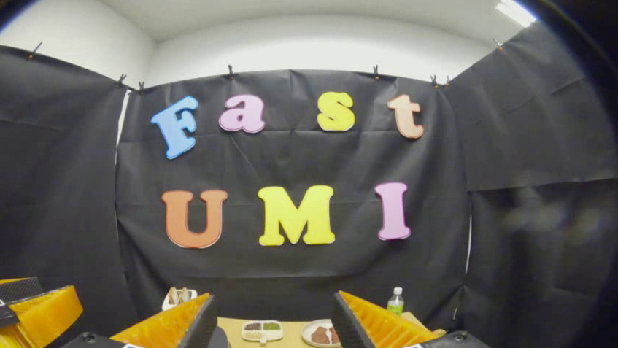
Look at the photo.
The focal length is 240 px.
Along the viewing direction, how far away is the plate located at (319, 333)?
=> Approx. 704 mm
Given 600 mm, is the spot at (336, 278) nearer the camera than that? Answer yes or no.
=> No
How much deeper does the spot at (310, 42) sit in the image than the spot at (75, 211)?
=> Approx. 1039 mm
